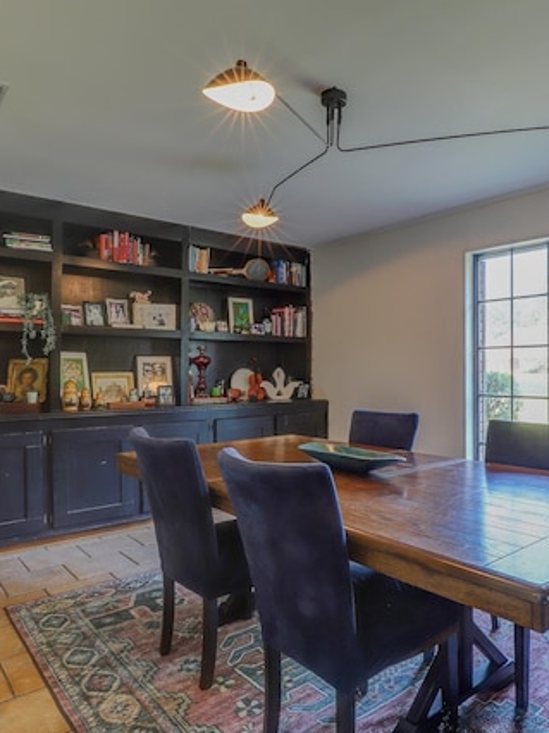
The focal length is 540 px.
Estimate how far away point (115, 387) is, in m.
4.266
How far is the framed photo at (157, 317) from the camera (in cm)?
445.1
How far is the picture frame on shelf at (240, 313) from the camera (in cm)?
504.7
